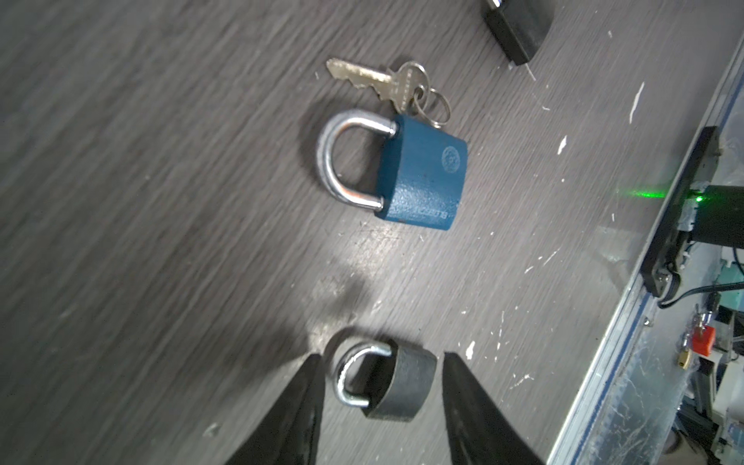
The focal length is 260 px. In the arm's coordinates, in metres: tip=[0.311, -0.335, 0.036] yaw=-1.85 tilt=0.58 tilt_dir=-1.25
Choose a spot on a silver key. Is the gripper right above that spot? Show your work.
Silver key: pixel (396, 86)
Where the gripper would land: (358, 345)
Offset right in the image ≈ 0.016 m
Offset up in the image ≈ 0.098 m
Image right, in the arm's axes = (cos(yaw), sin(yaw)) = (cos(-1.85), sin(-1.85)) = (-0.276, -0.961)
Image up, in the arm's axes = (-sin(yaw), cos(yaw)) = (0.961, -0.276)
Move = offset right × image right + offset up × image up = 0.016 × (-0.276, -0.961) + 0.098 × (0.961, -0.276) = (0.090, -0.042) m
Target = tip + move = (0.311, -0.335) + (0.090, -0.042) = (0.401, -0.377) m
Distance to move = √(0.090² + (-0.042)²) = 0.099 m
Lined up (within 0.02 m)? 0.099 ≥ 0.02, so no
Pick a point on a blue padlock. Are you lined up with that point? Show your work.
Blue padlock: pixel (424, 157)
Where the gripper would land: (358, 345)
Offset right in the image ≈ 0.023 m
Offset up in the image ≈ 0.073 m
Image right, in the arm's axes = (cos(yaw), sin(yaw)) = (cos(-1.85), sin(-1.85)) = (-0.276, -0.961)
Image up, in the arm's axes = (-sin(yaw), cos(yaw)) = (0.961, -0.276)
Move = offset right × image right + offset up × image up = 0.023 × (-0.276, -0.961) + 0.073 × (0.961, -0.276) = (0.064, -0.042) m
Target = tip + move = (0.311, -0.335) + (0.064, -0.042) = (0.375, -0.377) m
Distance to move = √(0.064² + (-0.042)²) = 0.077 m
Lined up (within 0.02 m)? 0.077 ≥ 0.02, so no
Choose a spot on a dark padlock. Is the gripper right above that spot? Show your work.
Dark padlock: pixel (393, 396)
Where the gripper would land: (358, 345)
Offset right in the image ≈ 0.014 m
Offset up in the image ≈ -0.023 m
Image right, in the arm's axes = (cos(yaw), sin(yaw)) = (cos(-1.85), sin(-1.85)) = (-0.276, -0.961)
Image up, in the arm's axes = (-sin(yaw), cos(yaw)) = (0.961, -0.276)
Move = offset right × image right + offset up × image up = 0.014 × (-0.276, -0.961) + (-0.023) × (0.961, -0.276) = (-0.026, -0.007) m
Target = tip + move = (0.311, -0.335) + (-0.026, -0.007) = (0.285, -0.342) m
Distance to move = √((-0.026)² + (-0.007)²) = 0.027 m
Lined up (within 0.02 m)? 0.027 ≥ 0.02, so no
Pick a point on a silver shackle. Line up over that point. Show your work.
Silver shackle: pixel (352, 118)
Where the gripper would land: (358, 345)
Offset right in the image ≈ -0.005 m
Offset up in the image ≈ 0.084 m
Image right, in the arm's axes = (cos(yaw), sin(yaw)) = (cos(-1.85), sin(-1.85)) = (-0.276, -0.961)
Image up, in the arm's axes = (-sin(yaw), cos(yaw)) = (0.961, -0.276)
Move = offset right × image right + offset up × image up = -0.005 × (-0.276, -0.961) + 0.084 × (0.961, -0.276) = (0.082, -0.018) m
Target = tip + move = (0.311, -0.335) + (0.082, -0.018) = (0.393, -0.353) m
Distance to move = √(0.082² + (-0.018)²) = 0.084 m
Lined up already (within 0.02 m)? 0.084 ≥ 0.02, so no
